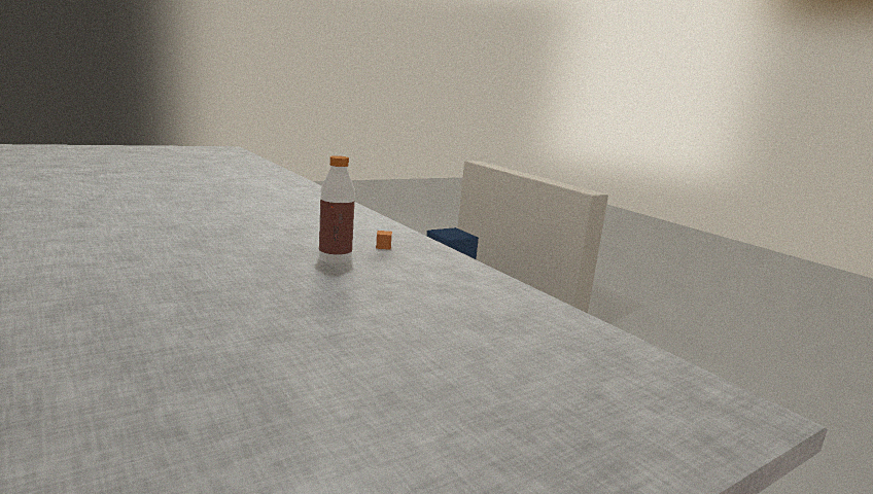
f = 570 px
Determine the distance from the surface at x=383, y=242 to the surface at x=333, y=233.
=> 13.3 cm.
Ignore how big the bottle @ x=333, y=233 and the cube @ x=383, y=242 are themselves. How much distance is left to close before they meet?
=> 6.8 cm.
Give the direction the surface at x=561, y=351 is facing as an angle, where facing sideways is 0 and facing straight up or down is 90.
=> 90 deg.
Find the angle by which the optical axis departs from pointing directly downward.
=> 74 deg.
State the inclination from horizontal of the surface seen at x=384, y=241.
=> 90 deg.
